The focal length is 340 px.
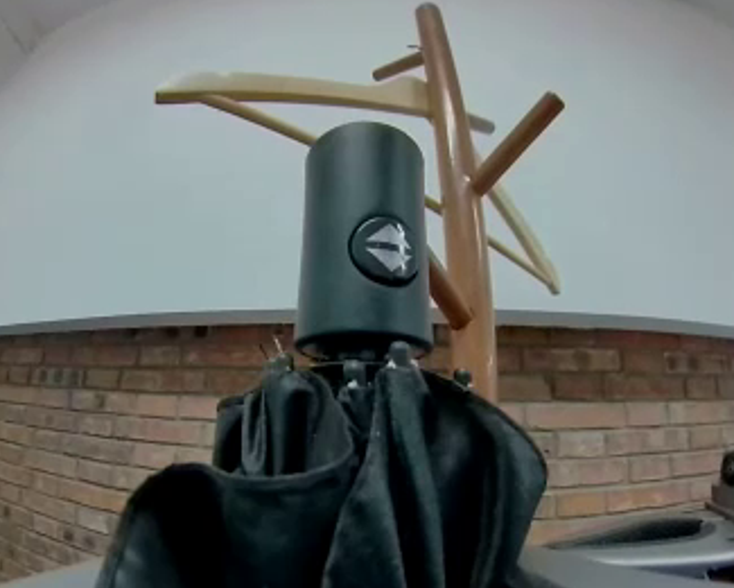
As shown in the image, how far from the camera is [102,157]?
0.753 meters

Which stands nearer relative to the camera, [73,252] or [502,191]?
[502,191]

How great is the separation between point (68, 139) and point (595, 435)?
1.583m

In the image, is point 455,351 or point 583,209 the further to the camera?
point 583,209

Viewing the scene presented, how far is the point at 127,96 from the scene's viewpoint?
845 millimetres

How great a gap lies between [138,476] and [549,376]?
92.0cm

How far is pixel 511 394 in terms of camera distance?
0.636 m

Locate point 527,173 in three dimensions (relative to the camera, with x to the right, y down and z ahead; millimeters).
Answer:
(312, -244, 650)

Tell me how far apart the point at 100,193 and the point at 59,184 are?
8.05 inches

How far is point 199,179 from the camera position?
683mm

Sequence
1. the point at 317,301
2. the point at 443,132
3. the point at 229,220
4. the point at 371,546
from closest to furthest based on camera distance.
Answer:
the point at 371,546 → the point at 317,301 → the point at 443,132 → the point at 229,220

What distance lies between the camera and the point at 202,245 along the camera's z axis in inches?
24.50

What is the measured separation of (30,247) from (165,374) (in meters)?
0.537

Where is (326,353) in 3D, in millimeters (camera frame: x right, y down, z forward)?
(-13, 18, 104)

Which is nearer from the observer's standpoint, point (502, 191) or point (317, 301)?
point (317, 301)

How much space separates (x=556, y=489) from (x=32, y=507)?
1.300m

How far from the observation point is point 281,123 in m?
0.233

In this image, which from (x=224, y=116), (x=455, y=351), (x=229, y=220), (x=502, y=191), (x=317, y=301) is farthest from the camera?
(x=224, y=116)

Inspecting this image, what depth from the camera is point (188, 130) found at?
2.451ft

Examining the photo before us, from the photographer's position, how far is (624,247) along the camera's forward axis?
0.590 metres

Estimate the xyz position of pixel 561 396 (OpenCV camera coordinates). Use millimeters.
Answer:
(401, 194, 631)

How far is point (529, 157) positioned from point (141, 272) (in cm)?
80.9

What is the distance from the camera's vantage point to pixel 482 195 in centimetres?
26.9
